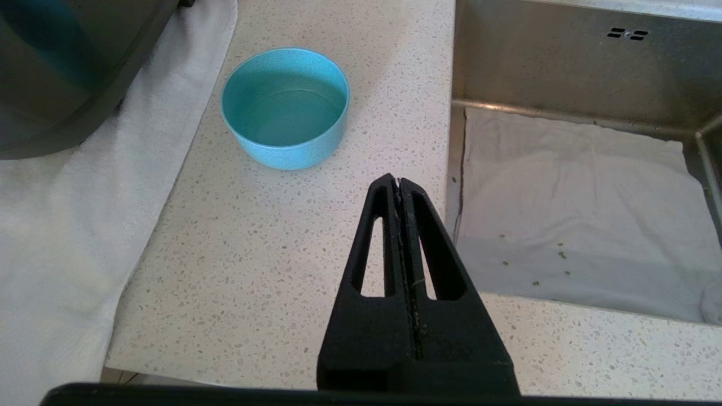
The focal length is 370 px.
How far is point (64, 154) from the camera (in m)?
0.34
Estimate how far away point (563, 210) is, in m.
0.54
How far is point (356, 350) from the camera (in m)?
0.07
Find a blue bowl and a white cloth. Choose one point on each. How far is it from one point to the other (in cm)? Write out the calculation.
Blue bowl: at (285, 106), depth ≈ 35.2 cm
White cloth: at (62, 209), depth ≈ 31.7 cm
Difference across the image ≈ 21.3 cm
Depth difference = 35.2 − 31.7 = 3.5 cm
Total distance = √(difference across the image² + depth difference²) = √(21.3² + 3.5²) = 21.6 cm
